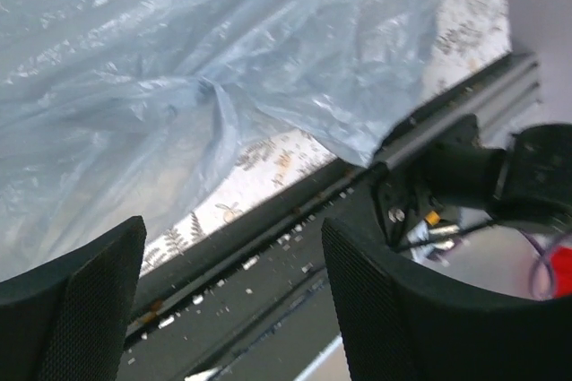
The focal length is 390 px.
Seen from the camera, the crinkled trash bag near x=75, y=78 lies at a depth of 21 cm.
